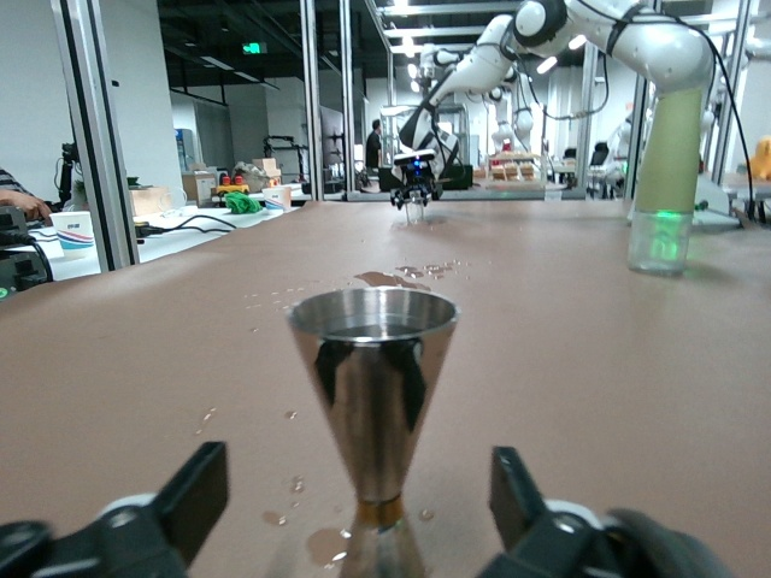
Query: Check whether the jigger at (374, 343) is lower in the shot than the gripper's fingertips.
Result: No.
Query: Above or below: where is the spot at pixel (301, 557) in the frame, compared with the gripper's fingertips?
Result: Below.
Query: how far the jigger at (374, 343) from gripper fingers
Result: Approx. 2.4 in.
